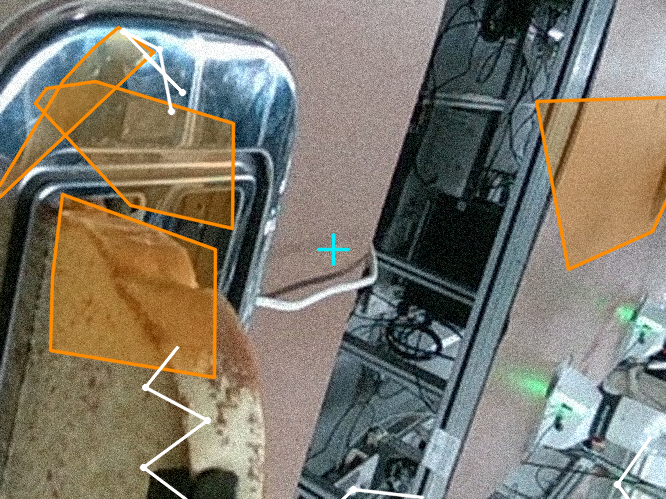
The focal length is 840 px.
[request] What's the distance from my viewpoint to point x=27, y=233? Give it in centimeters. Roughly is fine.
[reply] ~21 centimetres
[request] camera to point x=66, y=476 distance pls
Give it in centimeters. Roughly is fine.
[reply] ~19 centimetres
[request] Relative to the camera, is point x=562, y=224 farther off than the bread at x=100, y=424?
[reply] Yes
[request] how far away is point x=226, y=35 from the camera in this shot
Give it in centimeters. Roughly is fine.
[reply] ~26 centimetres
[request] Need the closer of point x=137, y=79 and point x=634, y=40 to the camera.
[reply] Point x=137, y=79
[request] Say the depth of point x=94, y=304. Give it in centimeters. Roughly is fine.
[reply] ~18 centimetres
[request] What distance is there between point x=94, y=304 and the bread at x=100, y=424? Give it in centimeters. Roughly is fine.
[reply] ~3 centimetres
